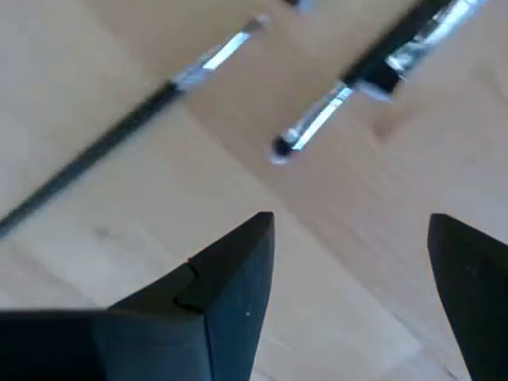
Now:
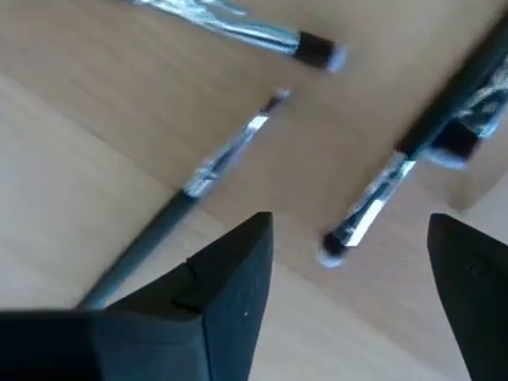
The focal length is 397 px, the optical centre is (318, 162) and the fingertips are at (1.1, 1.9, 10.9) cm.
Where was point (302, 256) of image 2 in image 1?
[256, 156]
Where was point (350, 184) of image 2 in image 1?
[302, 100]
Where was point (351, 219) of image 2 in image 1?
[299, 128]
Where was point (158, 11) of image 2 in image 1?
out of view
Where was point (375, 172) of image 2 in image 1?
[322, 93]
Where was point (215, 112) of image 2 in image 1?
[207, 25]
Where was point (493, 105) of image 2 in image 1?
[414, 57]
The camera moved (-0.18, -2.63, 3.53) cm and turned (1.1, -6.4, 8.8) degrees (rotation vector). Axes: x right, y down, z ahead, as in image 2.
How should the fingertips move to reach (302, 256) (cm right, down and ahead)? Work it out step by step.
Match in image 1: (256, 156)
Lens distortion: small
Without the rotation = (256, 156) rotated by (-1.1, 6.4, -8.8) degrees = (301, 170)
Parallax in y = 170 - 256 = -86 px
Pixels from centre = 170 - 162 = 8 px
Depth = (focal length · move down - pixels from centre · move ahead) / parallax = (397 · (-2.63) - 8 · 3.53) / (-86) = (-1044.11 - 28.24) / (-86) = -1072.35 / (-86) = 12.5 cm
Right of the camera = (x - centre x) · depth / focal length = (302 - 318) · 12.5 / 397 = -0.5 cm
Down from the camera = (y - centre y) · depth / focal length = (256 - 162) · 12.5 / 397 = 3.0 cm
Offset = (right, down, depth) - fingertips = (-0.5, 3.0, 12.5) - (1.1, 1.9, 10.9) = (-1.6, 1.1, 1.6) cm
Between the fingers? maybe
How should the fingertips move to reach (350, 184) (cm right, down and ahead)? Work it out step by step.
Match in image 1: (302, 100)
Lens distortion: small
Without the rotation = (302, 100) rotated by (-1.1, 6.4, -8.8) degrees = (338, 108)
Parallax in y = 108 - 184 = -76 px
Pixels from centre = 108 - 162 = -54 px
Depth = (focal length · move down - pixels from centre · move ahead) / parallax = (397 · (-2.63) - (-54) · 3.53) / (-76) = (-1044.11 - (-190.62)) / (-76) = -853.49 / (-76) = 11.2 cm
Right of the camera = (x - centre x) · depth / focal length = (350 - 318) · 11.2 / 397 = 0.9 cm
Down from the camera = (y - centre y) · depth / focal length = (184 - 162) · 11.2 / 397 = 0.6 cm
Offset = (right, down, depth) - fingertips = (0.9, 0.6, 11.2) - (1.1, 1.9, 10.9) = (-0.2, -1.3, 0.3) cm
Between the fingers? maybe
